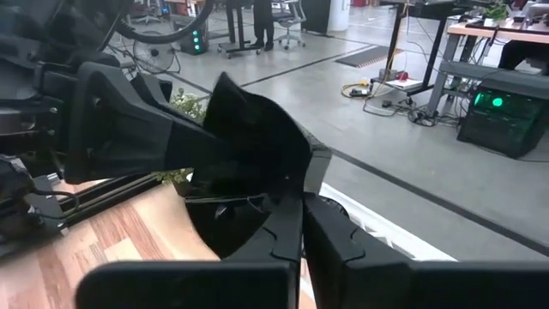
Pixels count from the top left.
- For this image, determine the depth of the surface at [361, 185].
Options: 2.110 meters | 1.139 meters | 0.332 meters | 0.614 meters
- 2.110 meters
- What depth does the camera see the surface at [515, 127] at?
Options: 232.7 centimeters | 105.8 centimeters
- 232.7 centimeters
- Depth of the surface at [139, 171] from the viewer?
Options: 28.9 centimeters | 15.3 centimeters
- 15.3 centimeters
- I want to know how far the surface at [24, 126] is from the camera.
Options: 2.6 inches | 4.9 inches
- 4.9 inches
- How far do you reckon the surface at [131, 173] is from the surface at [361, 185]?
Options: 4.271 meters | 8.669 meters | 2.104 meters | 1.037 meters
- 2.104 meters
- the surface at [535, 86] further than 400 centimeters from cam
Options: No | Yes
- No
